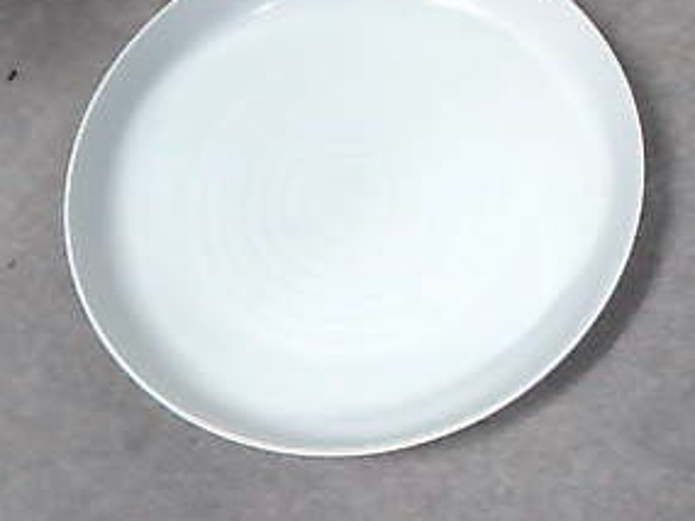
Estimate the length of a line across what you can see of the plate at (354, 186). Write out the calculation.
Physical size ≈ 18.4 cm
Opposite edges: (67, 192), (640, 192)
Apparent size = 640 - 67 = 573 px
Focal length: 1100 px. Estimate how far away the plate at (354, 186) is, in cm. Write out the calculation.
Depth = focal length × physical size / apparent size = 1100 × 18.4 / 573 = 35.3 cm
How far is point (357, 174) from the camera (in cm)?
36.5
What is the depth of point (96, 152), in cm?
37.7
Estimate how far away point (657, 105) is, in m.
0.355
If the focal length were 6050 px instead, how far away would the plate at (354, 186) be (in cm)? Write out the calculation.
Depth = focal length × physical size / apparent size = 6050 × 18.4 / 573 = 194.3 cm
